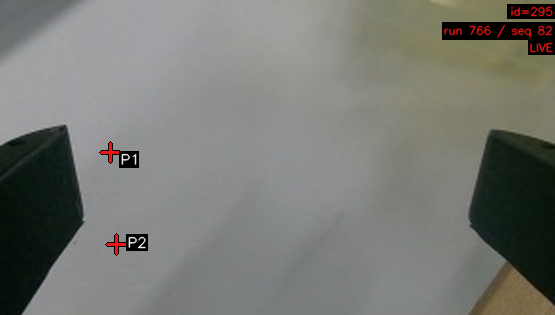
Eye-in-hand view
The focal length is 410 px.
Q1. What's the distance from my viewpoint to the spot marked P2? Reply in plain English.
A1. The camera is 136 millimetres from the spot marked P2.

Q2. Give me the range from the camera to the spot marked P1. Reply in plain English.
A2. Its depth is about 153 millimetres.

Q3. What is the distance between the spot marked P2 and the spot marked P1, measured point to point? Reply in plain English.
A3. It's about 37 millimetres.

